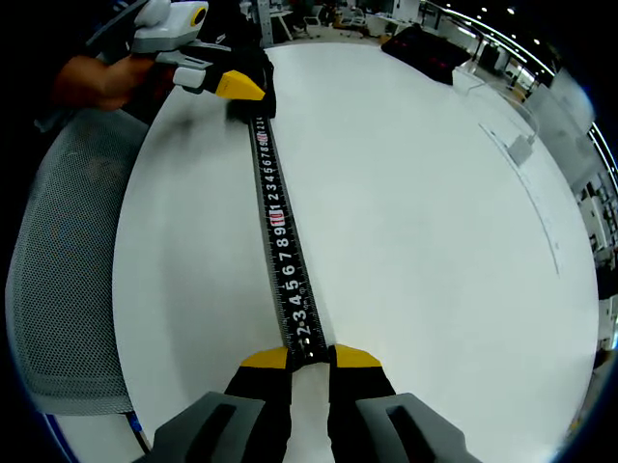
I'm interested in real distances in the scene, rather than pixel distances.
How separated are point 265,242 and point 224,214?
0.05 m

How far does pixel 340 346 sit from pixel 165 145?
29.6 cm

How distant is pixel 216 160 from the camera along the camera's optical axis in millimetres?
175

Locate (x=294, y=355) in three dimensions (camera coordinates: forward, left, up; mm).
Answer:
(98, 9, -59)

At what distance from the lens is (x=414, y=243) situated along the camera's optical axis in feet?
0.46

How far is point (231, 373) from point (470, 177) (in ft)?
0.93

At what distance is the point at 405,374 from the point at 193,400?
0.16m

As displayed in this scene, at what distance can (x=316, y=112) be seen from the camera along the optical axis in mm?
191

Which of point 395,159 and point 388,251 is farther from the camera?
point 395,159

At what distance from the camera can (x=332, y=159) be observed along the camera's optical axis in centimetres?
16.8

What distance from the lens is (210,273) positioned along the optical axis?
0.14 meters

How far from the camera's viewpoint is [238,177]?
167 millimetres

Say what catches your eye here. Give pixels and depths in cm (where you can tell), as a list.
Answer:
- grey mesh chair (68, 290)
- blade (278, 227): 13.0 cm

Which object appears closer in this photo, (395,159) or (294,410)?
(294,410)

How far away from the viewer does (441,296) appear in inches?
5.01

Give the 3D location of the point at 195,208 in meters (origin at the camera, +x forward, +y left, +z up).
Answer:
(0.159, 0.103, 0.032)

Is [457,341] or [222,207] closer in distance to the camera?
[457,341]

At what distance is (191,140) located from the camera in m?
0.19
